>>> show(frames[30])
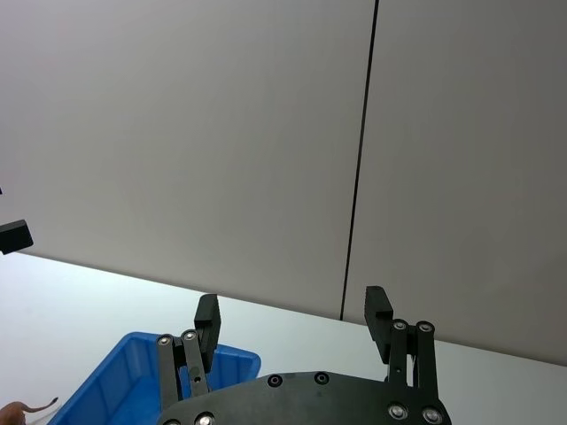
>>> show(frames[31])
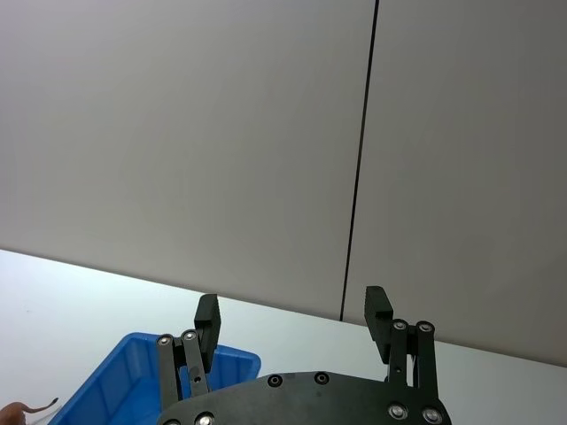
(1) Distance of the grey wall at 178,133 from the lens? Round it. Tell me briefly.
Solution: It's roughly 0.54 m from the lens.
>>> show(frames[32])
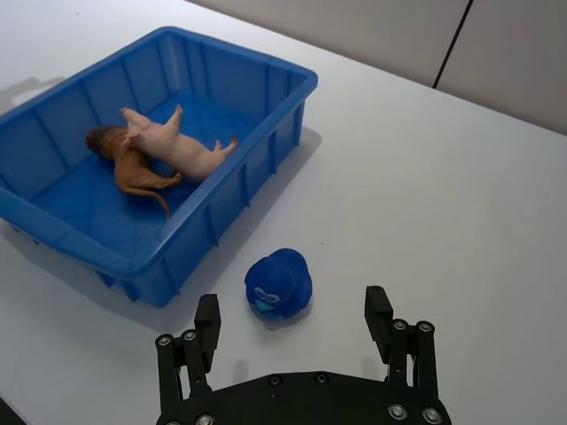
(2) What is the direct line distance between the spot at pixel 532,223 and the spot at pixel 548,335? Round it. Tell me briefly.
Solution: Around 0.11 m, point to point.
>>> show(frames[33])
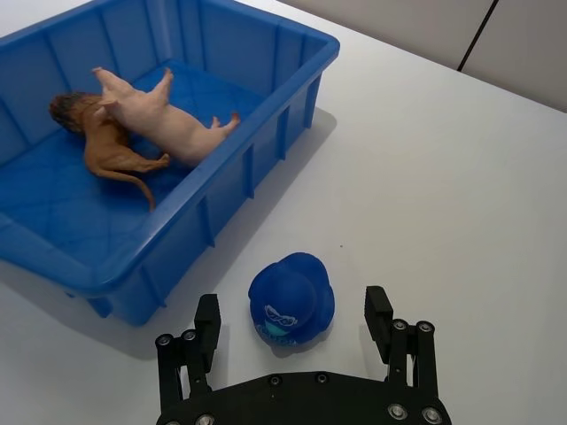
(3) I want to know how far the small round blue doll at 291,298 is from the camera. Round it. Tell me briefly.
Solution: Approximately 0.17 m.
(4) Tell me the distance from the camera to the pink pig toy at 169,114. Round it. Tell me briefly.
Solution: Maybe 0.22 m.
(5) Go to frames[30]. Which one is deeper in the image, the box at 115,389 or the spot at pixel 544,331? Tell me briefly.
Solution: The spot at pixel 544,331, by depth.
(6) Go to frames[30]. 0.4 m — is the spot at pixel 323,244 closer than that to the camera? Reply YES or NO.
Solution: NO.
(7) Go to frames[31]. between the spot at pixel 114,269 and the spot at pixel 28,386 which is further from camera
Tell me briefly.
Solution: The spot at pixel 114,269 sits farther back.
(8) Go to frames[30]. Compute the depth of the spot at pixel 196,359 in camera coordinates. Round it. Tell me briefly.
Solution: That's 0.13 m.
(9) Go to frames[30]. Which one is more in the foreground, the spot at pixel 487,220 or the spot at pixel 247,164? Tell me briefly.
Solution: The spot at pixel 487,220, by the look of it.
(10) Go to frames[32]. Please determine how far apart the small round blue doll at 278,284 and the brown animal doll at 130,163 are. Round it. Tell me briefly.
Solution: Approximately 0.16 m.
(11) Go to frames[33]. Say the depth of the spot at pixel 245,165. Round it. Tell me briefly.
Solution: I'd estimate 0.22 m.
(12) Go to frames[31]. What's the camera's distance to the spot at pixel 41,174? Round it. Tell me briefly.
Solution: 0.65 m from the camera.
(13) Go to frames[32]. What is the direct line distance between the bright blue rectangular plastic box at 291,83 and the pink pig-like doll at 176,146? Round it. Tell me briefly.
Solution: Straight line: 0.12 m.
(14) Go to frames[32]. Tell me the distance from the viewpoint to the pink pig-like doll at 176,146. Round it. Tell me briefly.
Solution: Close to 0.28 m.
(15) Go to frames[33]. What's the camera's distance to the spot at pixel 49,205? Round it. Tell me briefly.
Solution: About 0.23 m.
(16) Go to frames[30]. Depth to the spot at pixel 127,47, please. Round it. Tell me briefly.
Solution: About 0.51 m from the camera.
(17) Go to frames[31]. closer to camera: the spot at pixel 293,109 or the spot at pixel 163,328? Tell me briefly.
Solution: The spot at pixel 293,109, by the look of it.
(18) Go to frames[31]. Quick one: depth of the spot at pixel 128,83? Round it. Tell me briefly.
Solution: Roughly 0.53 m.
